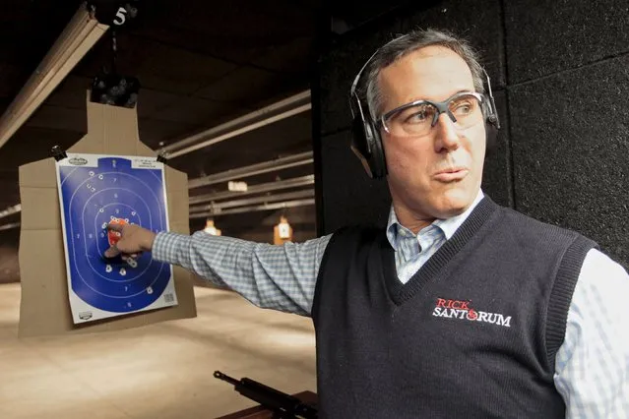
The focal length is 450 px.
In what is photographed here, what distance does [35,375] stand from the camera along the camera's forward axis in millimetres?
3555

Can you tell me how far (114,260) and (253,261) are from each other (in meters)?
0.51

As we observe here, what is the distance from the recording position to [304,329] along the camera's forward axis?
506cm

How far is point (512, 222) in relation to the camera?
70 cm

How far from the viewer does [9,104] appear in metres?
3.11

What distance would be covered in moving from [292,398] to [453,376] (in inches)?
25.0

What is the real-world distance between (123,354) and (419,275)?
404 centimetres

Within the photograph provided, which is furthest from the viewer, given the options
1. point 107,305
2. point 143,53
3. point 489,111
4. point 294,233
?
point 294,233

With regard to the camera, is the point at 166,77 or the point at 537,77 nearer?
the point at 537,77

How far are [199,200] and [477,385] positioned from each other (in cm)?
913

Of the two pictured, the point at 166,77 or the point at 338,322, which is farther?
the point at 166,77

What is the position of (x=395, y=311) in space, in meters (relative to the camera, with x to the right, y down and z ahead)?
(0.12, 0.16, 0.69)

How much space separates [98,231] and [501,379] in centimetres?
107

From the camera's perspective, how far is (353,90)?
32.6 inches

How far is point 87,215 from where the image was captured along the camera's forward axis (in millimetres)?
1209

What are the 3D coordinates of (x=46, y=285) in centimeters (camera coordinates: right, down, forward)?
(-68, 19, 114)

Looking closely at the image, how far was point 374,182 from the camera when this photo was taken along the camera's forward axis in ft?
4.14

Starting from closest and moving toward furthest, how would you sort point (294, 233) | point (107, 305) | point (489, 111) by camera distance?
point (489, 111) → point (107, 305) → point (294, 233)

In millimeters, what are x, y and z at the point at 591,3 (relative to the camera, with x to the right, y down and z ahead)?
(526, -392, 853)

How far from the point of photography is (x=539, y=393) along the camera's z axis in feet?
1.93

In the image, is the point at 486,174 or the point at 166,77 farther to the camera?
the point at 166,77

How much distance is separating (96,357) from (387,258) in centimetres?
401

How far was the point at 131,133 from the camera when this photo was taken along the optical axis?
51.2 inches
